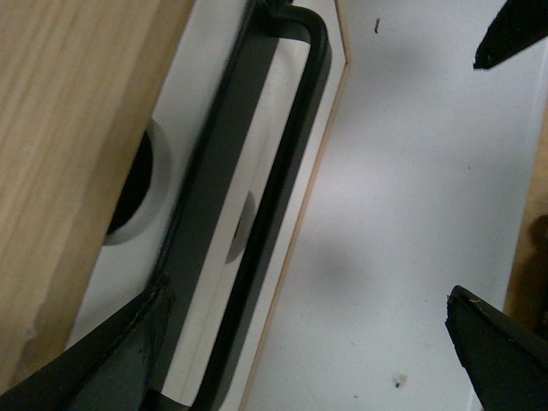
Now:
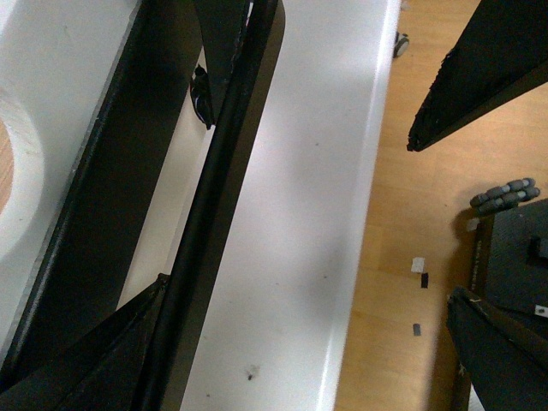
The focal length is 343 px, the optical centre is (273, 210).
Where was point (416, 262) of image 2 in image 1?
hidden
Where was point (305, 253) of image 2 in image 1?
[455, 274]
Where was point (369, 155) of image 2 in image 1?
[526, 182]
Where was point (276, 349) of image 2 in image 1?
[425, 362]
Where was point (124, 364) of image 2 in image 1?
on the gripper
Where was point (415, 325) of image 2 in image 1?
hidden
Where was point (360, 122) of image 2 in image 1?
[516, 148]
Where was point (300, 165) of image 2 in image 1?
[449, 187]
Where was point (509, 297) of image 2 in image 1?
out of view
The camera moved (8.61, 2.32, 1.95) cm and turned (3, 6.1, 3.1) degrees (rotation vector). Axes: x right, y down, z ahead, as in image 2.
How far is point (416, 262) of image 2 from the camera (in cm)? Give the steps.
Match in image 1: hidden, so can't triangulate
Depth ≈ 87.4 cm
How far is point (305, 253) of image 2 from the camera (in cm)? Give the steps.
Match in image 1: (455, 274)
Lens distortion: small
Corrected for the turn = (455, 274) rotated by (-3, -6.1, -3.1) degrees = (416, 281)
Parallax in x = 416 - 305 = 111 px
Pixels from centre = 416 - 273 = 143 px
Depth = (focal length · move right - pixels from centre · move ahead) / parallax = (343 · 8.61 - 143 · 1.95) / 111 = (2953.23 - 278.85) / 111 = 2674.38 / 111 = 24.1 cm
